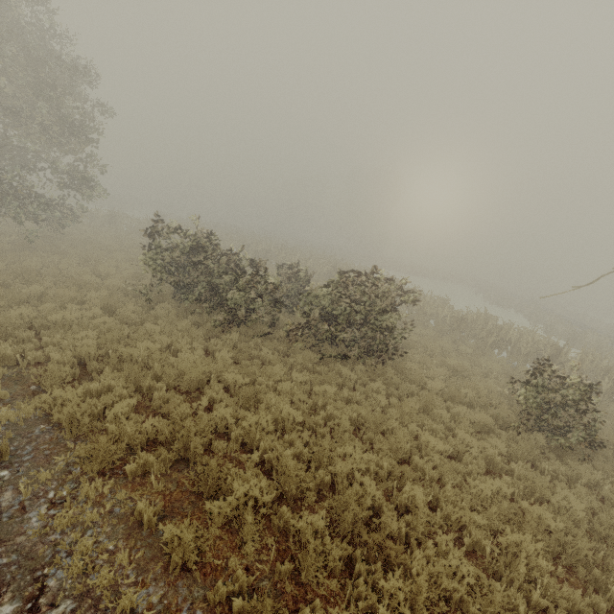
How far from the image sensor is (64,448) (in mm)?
5289

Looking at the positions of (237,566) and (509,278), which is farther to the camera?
(509,278)

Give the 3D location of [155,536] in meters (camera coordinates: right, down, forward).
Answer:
(-2.10, 3.19, 4.26)

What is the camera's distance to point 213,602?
3.67 meters

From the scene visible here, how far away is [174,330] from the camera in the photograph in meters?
10.0

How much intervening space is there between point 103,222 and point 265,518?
32425mm

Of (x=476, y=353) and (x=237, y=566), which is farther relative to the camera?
(x=476, y=353)

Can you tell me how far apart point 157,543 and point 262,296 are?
7093mm

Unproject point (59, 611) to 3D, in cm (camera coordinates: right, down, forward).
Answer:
(-269, 331, 334)

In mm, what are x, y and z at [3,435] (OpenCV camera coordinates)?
(-5223, 2203, 5281)

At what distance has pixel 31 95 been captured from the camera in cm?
1301

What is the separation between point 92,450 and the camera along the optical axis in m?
4.92

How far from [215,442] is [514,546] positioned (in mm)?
5244

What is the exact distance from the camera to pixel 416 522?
5.17m

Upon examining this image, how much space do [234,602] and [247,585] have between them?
46cm

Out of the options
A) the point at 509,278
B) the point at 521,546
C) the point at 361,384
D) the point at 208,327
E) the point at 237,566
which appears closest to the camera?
the point at 237,566

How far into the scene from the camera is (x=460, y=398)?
941cm

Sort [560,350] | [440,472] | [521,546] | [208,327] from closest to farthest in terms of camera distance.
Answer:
[521,546]
[440,472]
[208,327]
[560,350]

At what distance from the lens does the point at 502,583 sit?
447 centimetres

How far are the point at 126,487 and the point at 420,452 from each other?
19.7 feet

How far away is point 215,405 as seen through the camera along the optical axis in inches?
270

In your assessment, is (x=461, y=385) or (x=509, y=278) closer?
(x=461, y=385)

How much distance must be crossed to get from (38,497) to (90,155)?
18.2 metres
